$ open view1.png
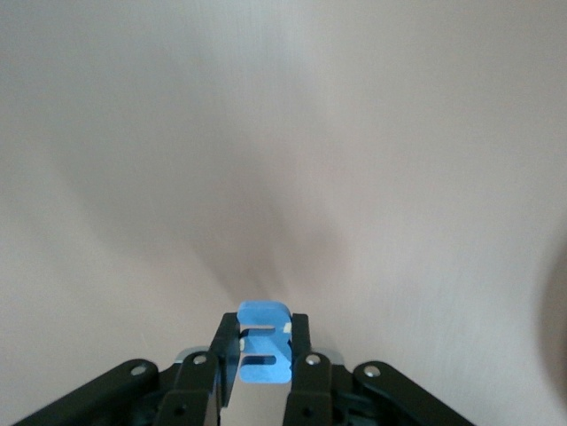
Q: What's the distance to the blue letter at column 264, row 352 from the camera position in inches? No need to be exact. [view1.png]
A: 6 inches.
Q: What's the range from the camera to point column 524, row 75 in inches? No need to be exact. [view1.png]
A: 7 inches.
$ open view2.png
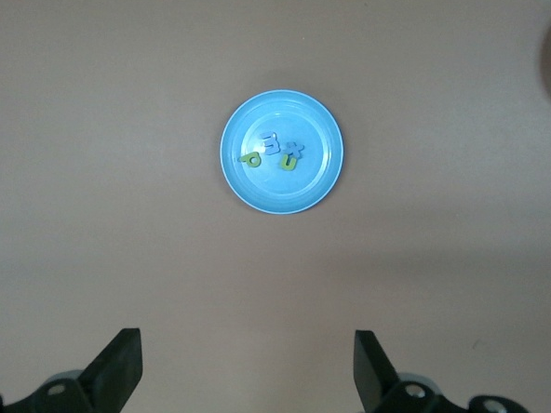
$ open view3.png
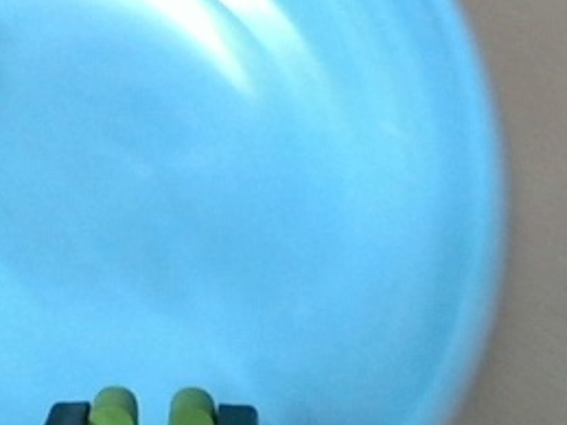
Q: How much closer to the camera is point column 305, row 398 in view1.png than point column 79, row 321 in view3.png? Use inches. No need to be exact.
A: 5 inches.
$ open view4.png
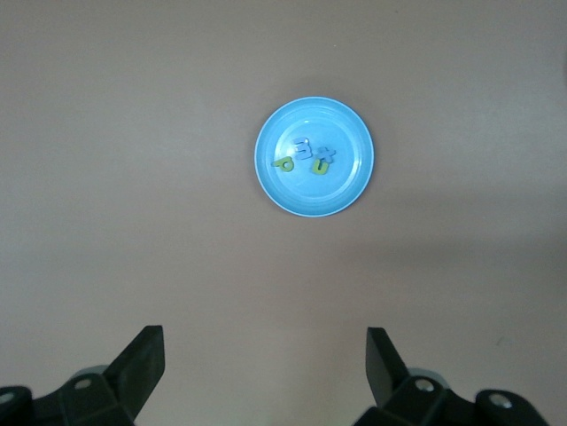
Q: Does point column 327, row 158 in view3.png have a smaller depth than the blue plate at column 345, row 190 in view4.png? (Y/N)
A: Y.
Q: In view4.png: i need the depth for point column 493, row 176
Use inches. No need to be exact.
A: 23 inches.
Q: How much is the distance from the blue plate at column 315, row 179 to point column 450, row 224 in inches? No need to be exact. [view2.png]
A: 10 inches.
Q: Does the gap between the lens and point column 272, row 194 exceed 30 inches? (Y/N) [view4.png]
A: N.
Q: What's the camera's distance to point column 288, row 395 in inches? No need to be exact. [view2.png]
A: 26 inches.
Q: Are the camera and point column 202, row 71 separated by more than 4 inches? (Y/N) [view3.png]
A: Y.
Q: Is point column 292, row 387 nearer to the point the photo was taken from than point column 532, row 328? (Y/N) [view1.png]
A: Y.
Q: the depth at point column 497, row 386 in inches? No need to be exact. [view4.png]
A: 25 inches.
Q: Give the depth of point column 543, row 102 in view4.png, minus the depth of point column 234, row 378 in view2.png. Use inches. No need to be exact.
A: -4 inches.
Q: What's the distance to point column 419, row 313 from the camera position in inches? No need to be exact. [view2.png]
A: 25 inches.
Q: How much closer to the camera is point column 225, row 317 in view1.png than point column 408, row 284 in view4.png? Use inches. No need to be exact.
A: 18 inches.
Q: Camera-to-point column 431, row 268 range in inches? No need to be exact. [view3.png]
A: 8 inches.
